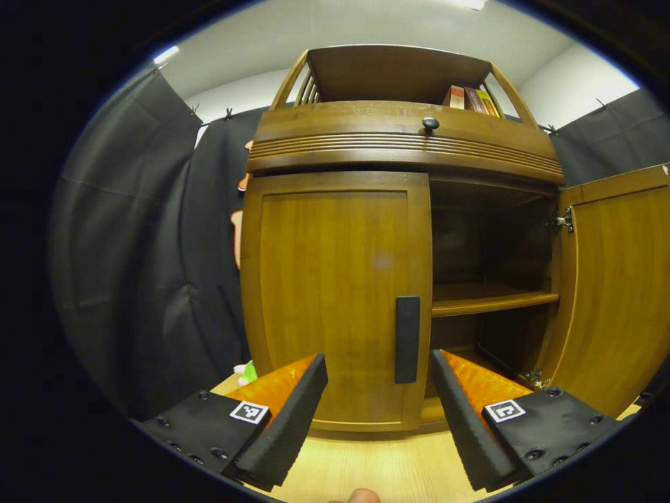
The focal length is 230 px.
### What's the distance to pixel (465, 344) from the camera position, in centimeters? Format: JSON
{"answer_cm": 56.3}

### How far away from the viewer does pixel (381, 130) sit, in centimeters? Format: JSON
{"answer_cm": 28.6}

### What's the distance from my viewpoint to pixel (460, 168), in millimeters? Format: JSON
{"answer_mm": 275}

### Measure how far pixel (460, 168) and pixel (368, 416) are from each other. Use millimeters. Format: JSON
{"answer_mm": 498}

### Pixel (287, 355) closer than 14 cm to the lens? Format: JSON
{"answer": false}

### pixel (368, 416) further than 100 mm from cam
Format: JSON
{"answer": true}

